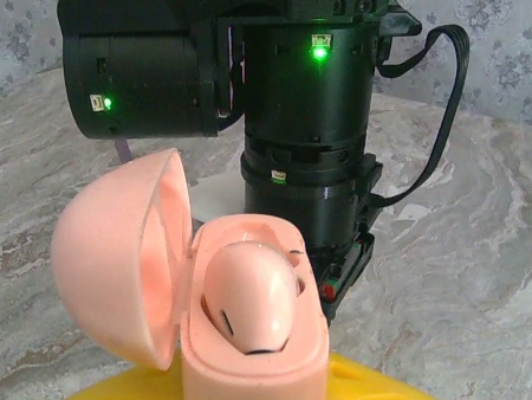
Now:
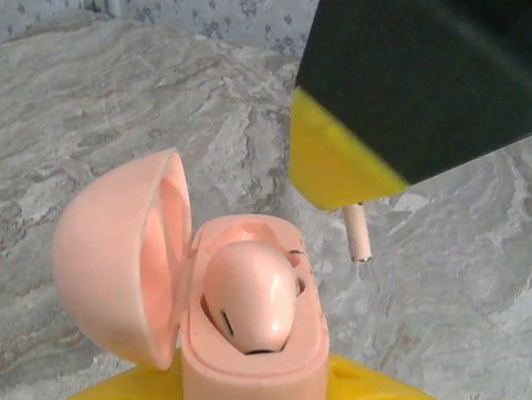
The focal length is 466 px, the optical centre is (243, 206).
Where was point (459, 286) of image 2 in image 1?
[458, 287]
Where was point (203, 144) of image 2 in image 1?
[222, 163]
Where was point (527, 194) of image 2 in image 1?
[524, 203]
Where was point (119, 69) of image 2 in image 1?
hidden
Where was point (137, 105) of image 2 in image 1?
hidden
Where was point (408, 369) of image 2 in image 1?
[410, 360]
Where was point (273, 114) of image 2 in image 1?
hidden
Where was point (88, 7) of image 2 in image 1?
hidden
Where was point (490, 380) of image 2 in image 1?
[485, 369]
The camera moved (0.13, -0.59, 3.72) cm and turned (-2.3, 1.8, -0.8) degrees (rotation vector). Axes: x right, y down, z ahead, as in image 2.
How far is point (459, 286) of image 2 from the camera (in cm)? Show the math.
Match in image 1: (458, 287)
Lens distortion: small
Without the rotation = (458, 287) rotated by (2.3, -1.8, 0.8) degrees = (438, 270)
Parallax in x = 438 - 459 = -21 px
Pixels from centre = 438 - 243 = 195 px
Depth = (focal length * move right - pixels from centre * move ahead) / parallax = (466 * 0.13 - 195 * 3.72) / (-21) = (60.58 - 725.4) / (-21) = -664.82 / (-21) = 31.7 cm
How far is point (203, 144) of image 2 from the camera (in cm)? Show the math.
Match in image 1: (222, 163)
Lens distortion: small
Without the rotation = (222, 163) rotated by (2.3, -1.8, 0.8) degrees = (208, 144)
Parallax in x = 208 - 203 = 5 px, too small to triangulate
Depth ≈ 42.4 cm
